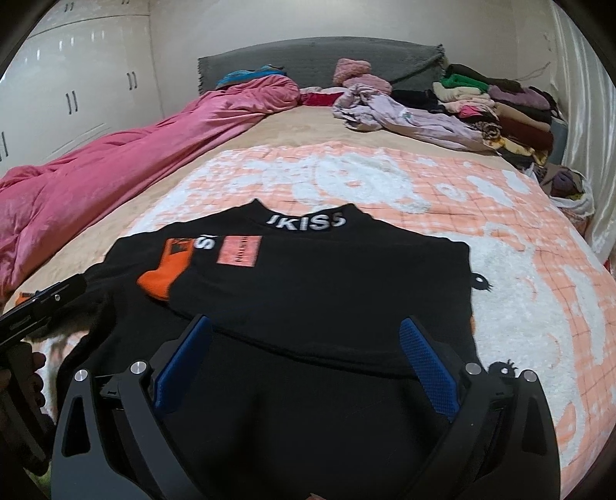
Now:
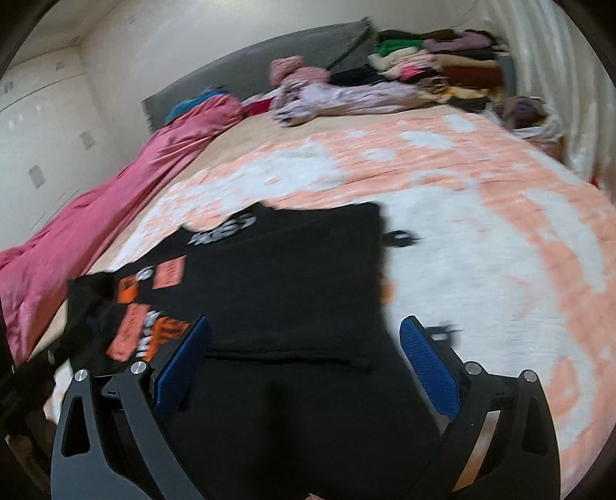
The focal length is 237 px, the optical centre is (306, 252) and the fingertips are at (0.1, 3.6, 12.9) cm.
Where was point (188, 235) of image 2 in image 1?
[266, 213]
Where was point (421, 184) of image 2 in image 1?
[492, 236]
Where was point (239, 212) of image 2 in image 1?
[334, 209]
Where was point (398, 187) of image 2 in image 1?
[474, 232]
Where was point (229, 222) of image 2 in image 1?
[321, 216]
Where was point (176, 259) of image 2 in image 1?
[250, 237]
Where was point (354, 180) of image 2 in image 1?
[436, 212]
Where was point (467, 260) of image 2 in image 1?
[524, 314]
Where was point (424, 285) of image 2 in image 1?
[496, 327]
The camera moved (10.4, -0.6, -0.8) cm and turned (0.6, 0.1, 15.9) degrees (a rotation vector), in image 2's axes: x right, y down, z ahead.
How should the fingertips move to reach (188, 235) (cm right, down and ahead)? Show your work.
Same point in image 1: (266, 213)
Lens distortion: too large to triangulate
Depth ≈ 31.0 cm
Right of the camera ≈ -16.9 cm
Down from the camera ≈ -2.5 cm
Offset = (right, down, depth) − fingertips = (-16.9, -2.5, 31.0) − (0.1, 3.6, 12.9) = (-17.0, -6.1, 18.1) cm
Between the fingers? no
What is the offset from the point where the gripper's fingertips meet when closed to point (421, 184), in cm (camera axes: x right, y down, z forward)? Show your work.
Same point in image 1: (492, 236)
Lens distortion: too large to triangulate
Depth ≈ 27.3 cm
Right of the camera ≈ 15.0 cm
Down from the camera ≈ -8.9 cm
Offset = (right, down, depth) − fingertips = (15.0, -8.9, 27.3) − (0.1, 3.6, 12.9) = (14.9, -12.5, 14.4) cm
Between the fingers? no
